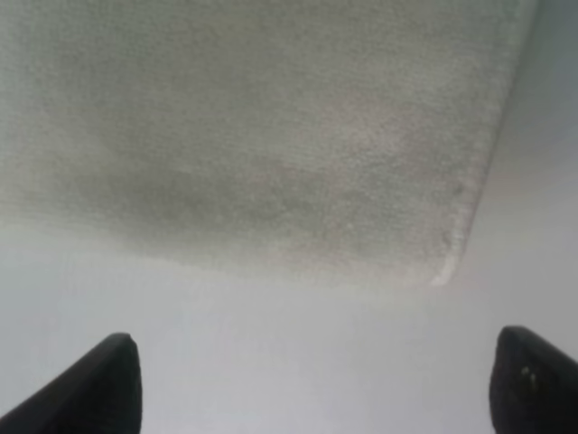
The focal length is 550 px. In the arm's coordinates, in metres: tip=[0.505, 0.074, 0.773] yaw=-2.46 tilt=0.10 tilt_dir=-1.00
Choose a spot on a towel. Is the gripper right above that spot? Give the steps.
Towel: at (272, 136)
Where the gripper would land: (303, 290)
Error right in the image ≈ -0.008 m
Error up in the image ≈ 0.044 m
Image right, in the arm's axes = (cos(yaw), sin(yaw)) = (cos(-2.46), sin(-2.46)) = (-0.777, -0.630)
Image up, in the arm's axes = (-sin(yaw), cos(yaw)) = (0.630, -0.777)
Move = error right × image right + error up × image up = -0.008 × (-0.777, -0.630) + 0.044 × (0.630, -0.777) = (0.034, -0.029) m
Goal = tip + move = (0.505, 0.074) + (0.034, -0.029) = (0.539, 0.045) m
Distance to move = √(0.034² + (-0.029)²) = 0.045 m
Lined up (within 0.02 m)? 0.045 ≥ 0.02, so no
